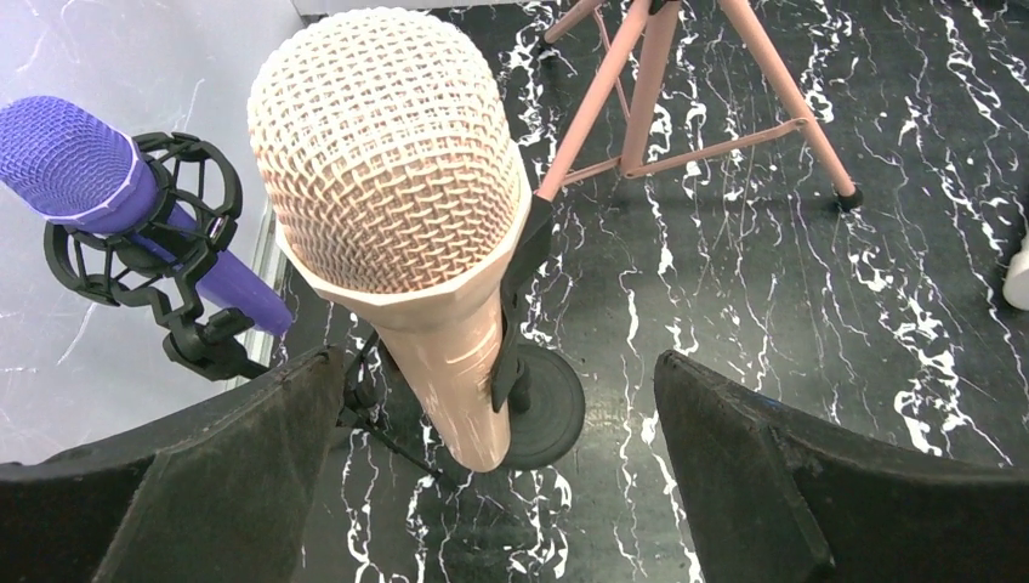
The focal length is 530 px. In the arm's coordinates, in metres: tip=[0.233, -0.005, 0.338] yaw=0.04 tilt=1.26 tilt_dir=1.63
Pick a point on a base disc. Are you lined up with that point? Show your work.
Base disc: pixel (547, 425)
Spot straight below the gripper: (496, 359)
Error right in the image ≈ 0.016 m
Error up in the image ≈ 0.028 m, after correcting for the viewing angle (in raw pixels, the point is below the landing spot)
Image right, in the arm's axes = (cos(yaw), sin(yaw)) = (cos(0.04), sin(0.04)) = (0.999, 0.040)
Image up, in the arm's axes = (-sin(yaw), cos(yaw)) = (-0.040, 0.999)
Move = error right × image right + error up × image up = 0.016 × (0.999, 0.040) + 0.028 × (-0.040, 0.999) = (0.015, 0.029) m
New position = tip + move = (0.233, -0.005) + (0.015, 0.029) = (0.248, 0.024) m
Length of the move = √(0.015² + 0.029²) = 0.033 m
Lined up (within 0.02 m)? 0.033 ≥ 0.02, so no
